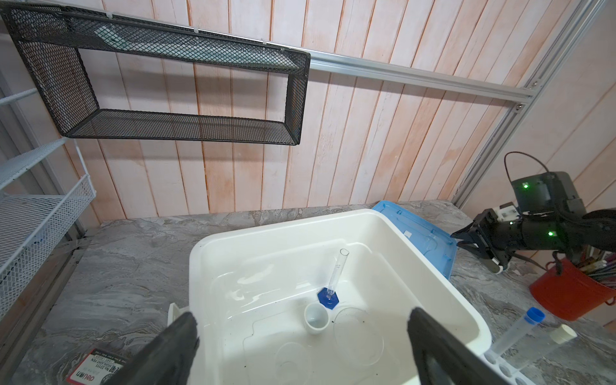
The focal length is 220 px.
Would moving the blue-capped tube seen at <520, 333> leftward in the camera view bring it horizontally closer to the small cup seen at <316, 321>?
yes
Reading the picture like a line of English text, which of the small cup seen at <316, 321> or the blue-capped tube seen at <520, 333> would you reach last?
the blue-capped tube
